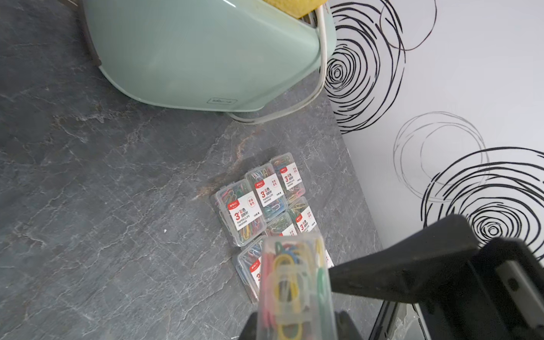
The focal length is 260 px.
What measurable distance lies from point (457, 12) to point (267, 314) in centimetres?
65.1

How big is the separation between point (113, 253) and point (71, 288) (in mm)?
35

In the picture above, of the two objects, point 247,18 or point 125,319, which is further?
point 125,319

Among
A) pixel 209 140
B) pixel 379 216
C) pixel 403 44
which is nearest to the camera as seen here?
pixel 209 140

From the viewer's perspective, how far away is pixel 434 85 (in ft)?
1.76

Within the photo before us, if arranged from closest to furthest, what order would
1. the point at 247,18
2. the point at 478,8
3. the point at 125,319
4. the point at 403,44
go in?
the point at 247,18 → the point at 125,319 → the point at 478,8 → the point at 403,44

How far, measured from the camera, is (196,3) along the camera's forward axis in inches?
7.64

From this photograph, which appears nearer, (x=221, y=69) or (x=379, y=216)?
(x=221, y=69)

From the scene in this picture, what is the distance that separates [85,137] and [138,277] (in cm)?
13.0

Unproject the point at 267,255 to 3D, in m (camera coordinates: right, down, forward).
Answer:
(-0.001, 0.029, 0.093)

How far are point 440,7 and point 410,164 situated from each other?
0.32 meters

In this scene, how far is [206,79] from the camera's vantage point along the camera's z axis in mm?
271

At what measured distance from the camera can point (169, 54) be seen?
0.23m

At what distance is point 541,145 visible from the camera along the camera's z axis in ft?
1.47

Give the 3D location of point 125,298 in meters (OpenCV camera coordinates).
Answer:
(-0.128, 0.107, 0.240)

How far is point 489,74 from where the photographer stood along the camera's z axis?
0.47m

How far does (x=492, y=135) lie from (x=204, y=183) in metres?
0.57

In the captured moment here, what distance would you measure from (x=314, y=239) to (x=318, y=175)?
419 mm

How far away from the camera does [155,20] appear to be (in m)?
0.21

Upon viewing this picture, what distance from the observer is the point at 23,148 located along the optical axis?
0.22m

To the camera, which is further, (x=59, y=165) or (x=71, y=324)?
(x=59, y=165)

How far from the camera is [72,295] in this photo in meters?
0.22

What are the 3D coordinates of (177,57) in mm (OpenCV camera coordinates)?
(-80, -91, 233)
